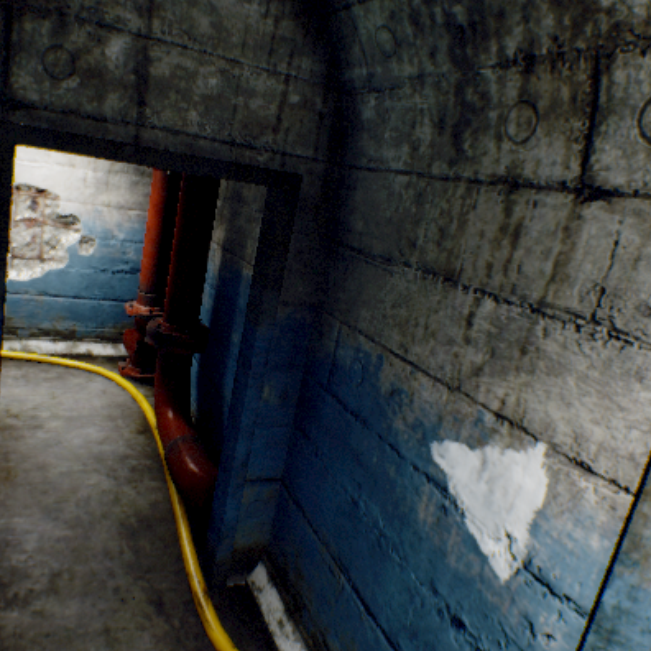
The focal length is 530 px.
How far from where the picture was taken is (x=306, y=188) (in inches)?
93.1

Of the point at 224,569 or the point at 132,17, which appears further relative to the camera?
the point at 224,569

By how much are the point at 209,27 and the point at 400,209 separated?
1030 millimetres

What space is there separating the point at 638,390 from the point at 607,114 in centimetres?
65

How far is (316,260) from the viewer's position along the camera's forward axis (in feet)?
8.24

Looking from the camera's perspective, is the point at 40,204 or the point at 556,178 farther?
the point at 40,204

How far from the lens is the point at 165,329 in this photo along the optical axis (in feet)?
12.2

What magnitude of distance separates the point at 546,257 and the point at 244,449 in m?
1.69

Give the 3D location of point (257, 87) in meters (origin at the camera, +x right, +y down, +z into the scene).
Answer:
(-0.29, -0.99, 2.11)

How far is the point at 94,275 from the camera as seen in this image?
203 inches

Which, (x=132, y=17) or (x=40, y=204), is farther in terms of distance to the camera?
(x=40, y=204)

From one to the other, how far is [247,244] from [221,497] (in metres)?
1.58

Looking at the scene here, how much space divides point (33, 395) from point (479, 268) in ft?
13.2

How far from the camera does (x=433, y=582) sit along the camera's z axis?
1865mm

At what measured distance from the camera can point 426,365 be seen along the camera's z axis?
1.92m

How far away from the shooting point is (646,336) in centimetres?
132

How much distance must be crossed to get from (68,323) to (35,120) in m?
3.87

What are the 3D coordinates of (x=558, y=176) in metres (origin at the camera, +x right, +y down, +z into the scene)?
(0.60, -0.40, 1.49)

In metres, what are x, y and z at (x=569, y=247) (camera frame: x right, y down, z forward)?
(0.62, -0.21, 1.48)

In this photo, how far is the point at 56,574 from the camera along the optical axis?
2628mm

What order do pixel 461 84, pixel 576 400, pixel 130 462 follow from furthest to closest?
1. pixel 130 462
2. pixel 461 84
3. pixel 576 400

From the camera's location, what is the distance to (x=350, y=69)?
2.17 m

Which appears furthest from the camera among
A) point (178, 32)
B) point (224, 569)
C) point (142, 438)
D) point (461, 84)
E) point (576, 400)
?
point (142, 438)
